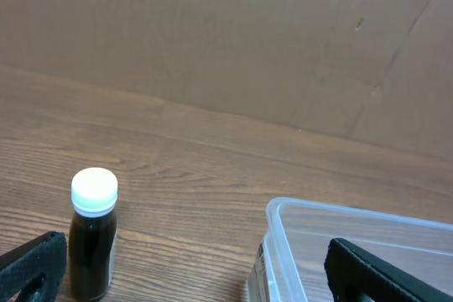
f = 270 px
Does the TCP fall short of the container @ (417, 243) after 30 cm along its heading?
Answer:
No.
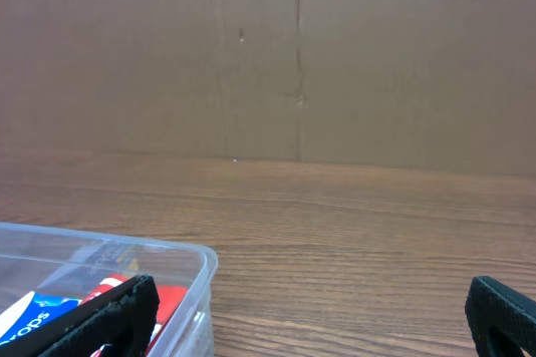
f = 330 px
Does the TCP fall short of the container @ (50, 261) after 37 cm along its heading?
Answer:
No.
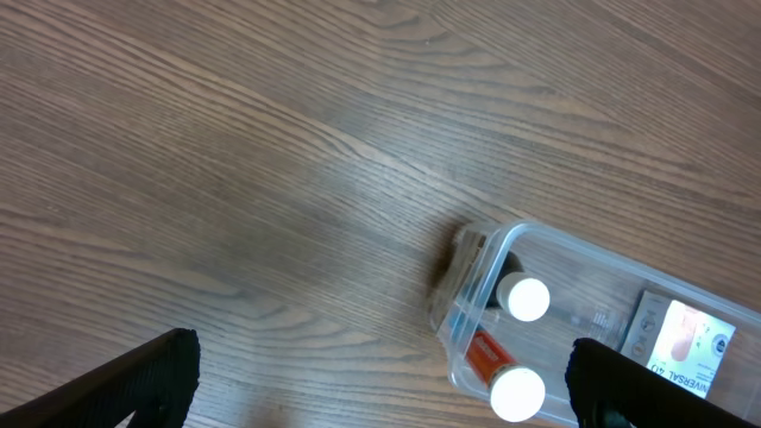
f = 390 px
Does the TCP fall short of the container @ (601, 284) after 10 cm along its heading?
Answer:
Yes.
